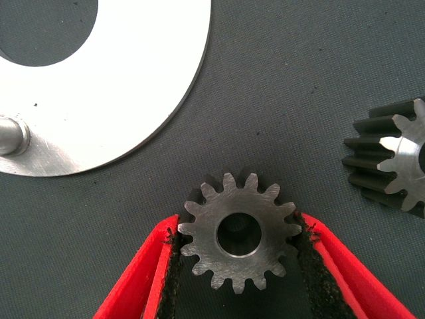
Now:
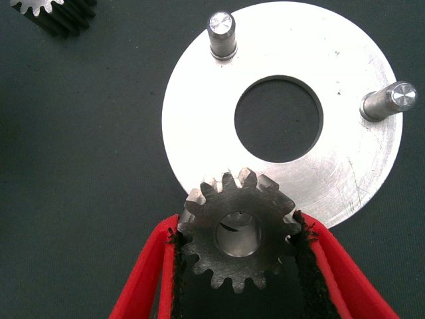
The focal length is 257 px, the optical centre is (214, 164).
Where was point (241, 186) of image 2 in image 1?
moved
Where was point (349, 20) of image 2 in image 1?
out of view
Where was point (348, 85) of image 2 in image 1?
out of view
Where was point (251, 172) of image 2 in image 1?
moved
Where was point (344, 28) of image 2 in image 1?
out of view
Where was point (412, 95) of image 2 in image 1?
out of view
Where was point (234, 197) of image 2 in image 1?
moved
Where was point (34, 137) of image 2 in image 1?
out of view
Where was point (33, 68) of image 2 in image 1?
out of view
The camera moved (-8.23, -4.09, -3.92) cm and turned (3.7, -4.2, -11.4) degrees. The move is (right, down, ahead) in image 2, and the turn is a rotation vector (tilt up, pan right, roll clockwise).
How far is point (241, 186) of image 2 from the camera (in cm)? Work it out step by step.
Same point in image 1: it moved, so can't triangulate
Depth ≈ 8.5 cm
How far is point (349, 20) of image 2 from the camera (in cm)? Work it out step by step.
Same point in image 1: out of view, so can't triangulate
Depth ≈ 14.6 cm
